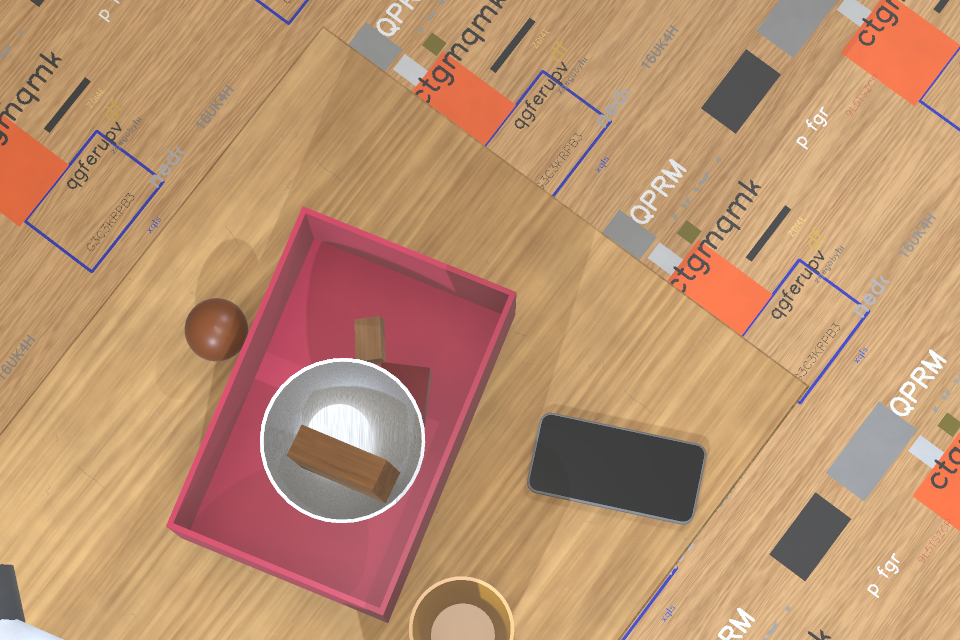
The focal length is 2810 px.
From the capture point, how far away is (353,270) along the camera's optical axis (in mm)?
2539

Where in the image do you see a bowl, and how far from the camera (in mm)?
(351, 418), 2459 mm

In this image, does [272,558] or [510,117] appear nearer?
[272,558]

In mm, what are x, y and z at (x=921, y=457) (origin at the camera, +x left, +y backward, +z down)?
(-524, -3331, 163)

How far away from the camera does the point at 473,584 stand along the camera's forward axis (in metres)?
2.397

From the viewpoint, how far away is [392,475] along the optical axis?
2.412m

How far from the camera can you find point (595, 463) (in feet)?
8.217

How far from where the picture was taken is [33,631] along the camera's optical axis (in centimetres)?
199.5

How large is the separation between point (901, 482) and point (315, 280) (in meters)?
1.046

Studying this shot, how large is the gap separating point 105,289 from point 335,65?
87.8 cm

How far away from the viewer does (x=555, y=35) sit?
341.6 centimetres

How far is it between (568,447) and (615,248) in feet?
0.616

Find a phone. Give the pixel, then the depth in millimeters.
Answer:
(616, 468), 2504 millimeters

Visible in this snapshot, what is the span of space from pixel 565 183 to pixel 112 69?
56.8 cm

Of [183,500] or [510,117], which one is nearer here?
[183,500]

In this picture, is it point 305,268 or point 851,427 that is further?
point 851,427

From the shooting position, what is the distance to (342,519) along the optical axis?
2.415m

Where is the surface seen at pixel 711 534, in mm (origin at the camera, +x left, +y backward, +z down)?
(-274, -3317, 254)

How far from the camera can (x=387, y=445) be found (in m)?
2.459
